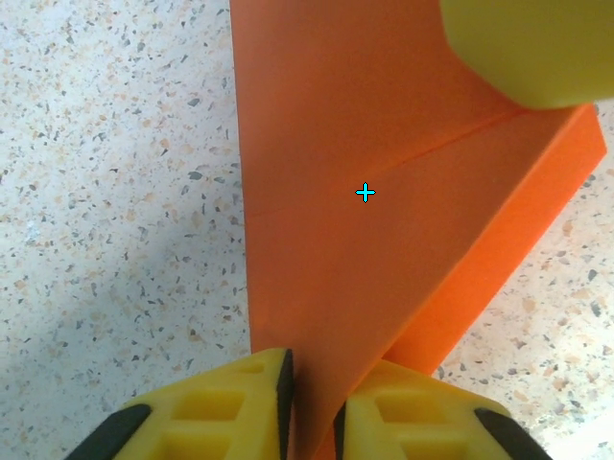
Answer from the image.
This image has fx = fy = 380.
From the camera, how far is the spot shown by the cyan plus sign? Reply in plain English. Estimated at 8.2 cm.
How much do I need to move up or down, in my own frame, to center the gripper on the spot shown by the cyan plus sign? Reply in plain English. Jog 4.3 cm up.
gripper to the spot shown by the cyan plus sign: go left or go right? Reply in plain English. For the spot shown by the cyan plus sign, it's right.
